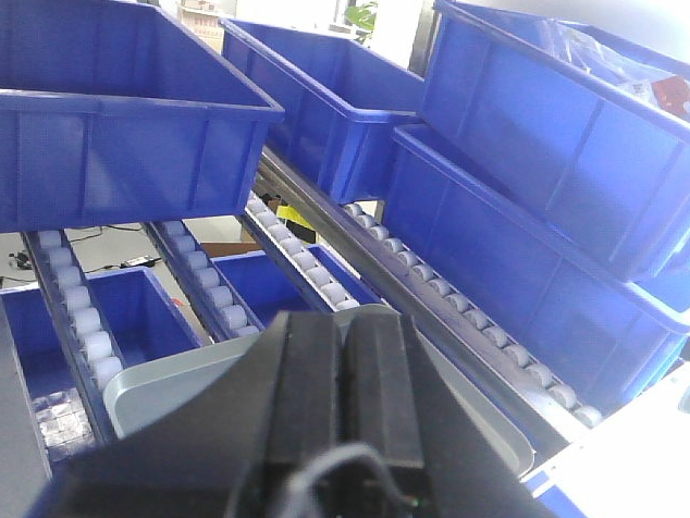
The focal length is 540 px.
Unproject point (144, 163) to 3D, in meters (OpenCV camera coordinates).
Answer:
(-0.240, -0.114, 0.630)

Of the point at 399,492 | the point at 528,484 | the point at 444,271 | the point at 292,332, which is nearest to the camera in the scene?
the point at 399,492

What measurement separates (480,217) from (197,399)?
0.68 metres

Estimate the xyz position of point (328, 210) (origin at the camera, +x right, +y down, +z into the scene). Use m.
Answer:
(-0.028, -0.079, 0.871)

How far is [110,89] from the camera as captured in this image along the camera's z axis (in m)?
0.98

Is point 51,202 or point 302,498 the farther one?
point 51,202

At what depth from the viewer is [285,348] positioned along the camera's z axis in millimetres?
100

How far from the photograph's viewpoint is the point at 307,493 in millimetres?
76

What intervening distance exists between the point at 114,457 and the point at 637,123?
63.4 cm

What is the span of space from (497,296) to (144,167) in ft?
1.60

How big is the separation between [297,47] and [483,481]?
118.2 centimetres

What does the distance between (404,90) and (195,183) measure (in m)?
0.51

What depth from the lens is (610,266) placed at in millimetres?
630

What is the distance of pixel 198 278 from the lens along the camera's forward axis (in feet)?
2.21

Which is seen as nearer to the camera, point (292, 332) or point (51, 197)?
point (292, 332)

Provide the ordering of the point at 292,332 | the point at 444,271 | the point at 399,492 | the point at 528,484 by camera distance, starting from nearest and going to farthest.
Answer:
the point at 399,492, the point at 292,332, the point at 528,484, the point at 444,271

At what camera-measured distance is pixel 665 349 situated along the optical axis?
0.61 metres

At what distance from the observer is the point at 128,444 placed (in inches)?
2.67

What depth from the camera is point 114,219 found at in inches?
26.16

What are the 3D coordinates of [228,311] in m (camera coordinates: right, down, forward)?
(-0.136, 0.061, 0.622)

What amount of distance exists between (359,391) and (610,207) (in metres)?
0.61

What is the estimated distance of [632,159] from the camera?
1.922 feet
